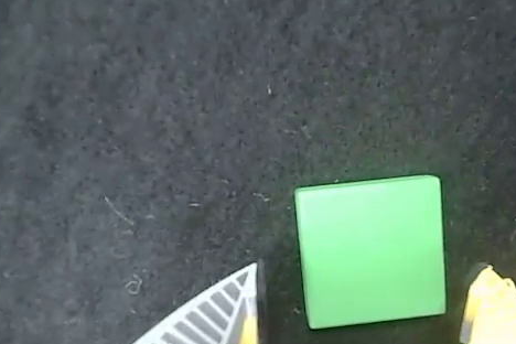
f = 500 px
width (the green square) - 3.8 cm
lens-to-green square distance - 13.0 cm
